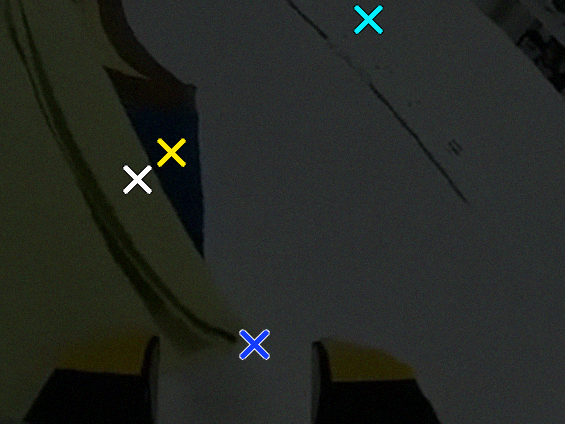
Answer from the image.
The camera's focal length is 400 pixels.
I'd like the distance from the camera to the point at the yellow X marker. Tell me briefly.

Its depth is about 6.7 inches.

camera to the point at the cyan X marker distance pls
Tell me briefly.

About 14.5 inches.

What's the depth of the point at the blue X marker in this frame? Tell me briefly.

Around 6.0 inches.

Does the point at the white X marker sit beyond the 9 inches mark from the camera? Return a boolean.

False

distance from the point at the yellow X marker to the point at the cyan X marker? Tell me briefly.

It's about 11.7 inches.

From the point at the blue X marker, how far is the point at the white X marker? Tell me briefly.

Looks like 3.2 inches.

